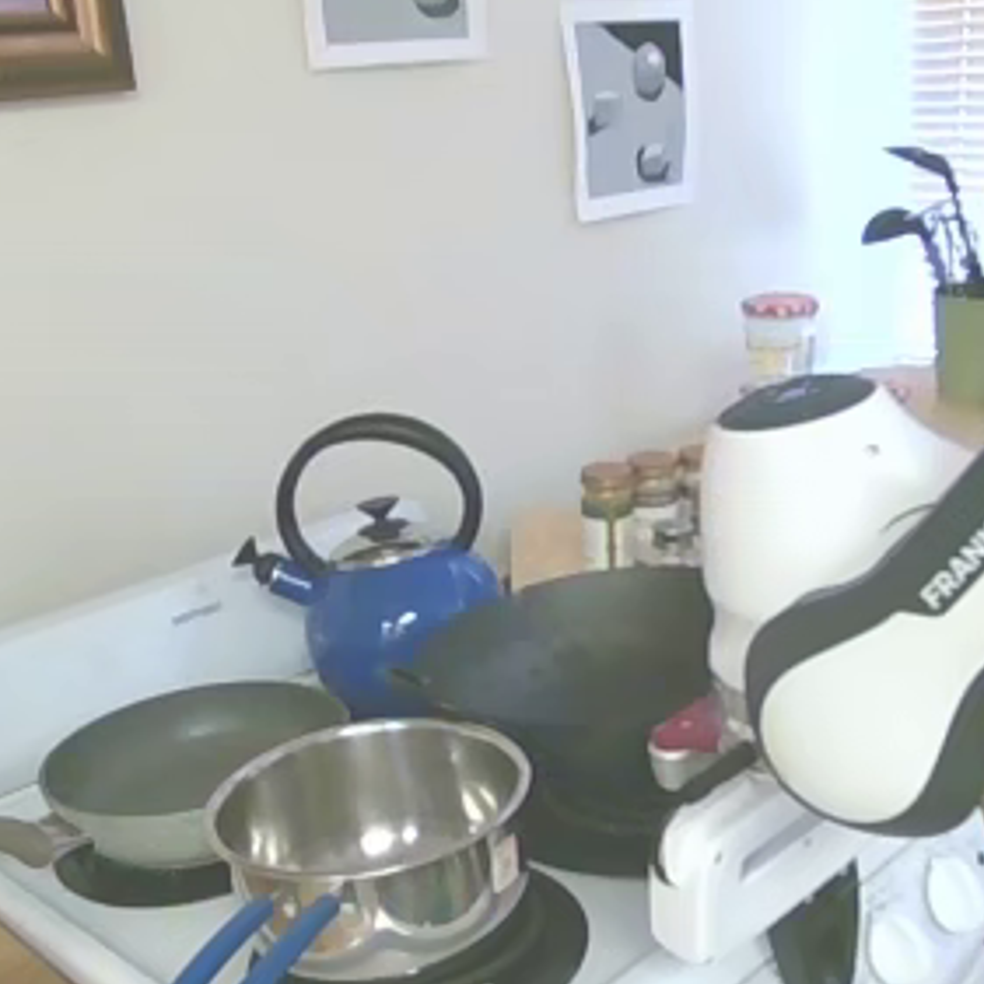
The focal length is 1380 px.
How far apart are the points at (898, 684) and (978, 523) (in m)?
0.064
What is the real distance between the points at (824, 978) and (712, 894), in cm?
14.3
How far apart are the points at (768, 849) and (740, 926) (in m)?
0.039
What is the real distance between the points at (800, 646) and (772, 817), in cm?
17.1
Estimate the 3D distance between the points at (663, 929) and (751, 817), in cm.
7.1
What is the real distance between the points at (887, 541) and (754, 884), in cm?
19.3
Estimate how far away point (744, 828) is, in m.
0.627
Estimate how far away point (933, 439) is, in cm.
56.3
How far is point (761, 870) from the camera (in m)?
0.646
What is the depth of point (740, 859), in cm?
63.7
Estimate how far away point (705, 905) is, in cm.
62.6
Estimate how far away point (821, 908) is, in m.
0.705
